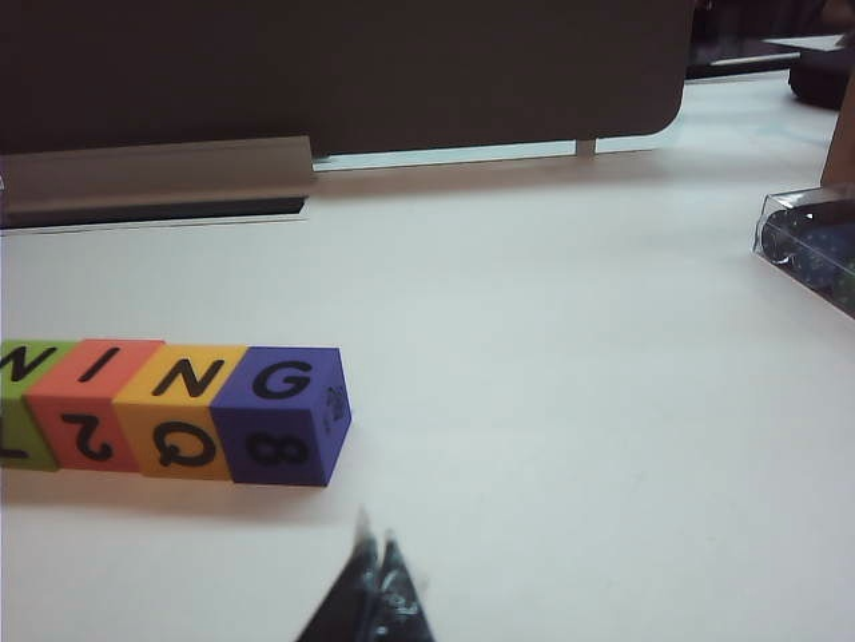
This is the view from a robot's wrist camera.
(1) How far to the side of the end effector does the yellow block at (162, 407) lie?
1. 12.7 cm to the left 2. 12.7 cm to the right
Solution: 1
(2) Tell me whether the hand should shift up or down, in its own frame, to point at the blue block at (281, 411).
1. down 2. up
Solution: 1
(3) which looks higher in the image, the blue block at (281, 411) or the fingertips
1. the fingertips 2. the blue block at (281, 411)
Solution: 2
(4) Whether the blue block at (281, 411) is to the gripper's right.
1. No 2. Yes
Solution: 1
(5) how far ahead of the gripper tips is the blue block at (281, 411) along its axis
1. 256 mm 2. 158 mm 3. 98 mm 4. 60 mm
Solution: 2
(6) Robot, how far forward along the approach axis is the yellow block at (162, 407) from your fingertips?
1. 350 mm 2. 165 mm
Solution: 2
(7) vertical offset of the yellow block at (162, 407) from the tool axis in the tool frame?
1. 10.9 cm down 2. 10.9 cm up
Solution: 1
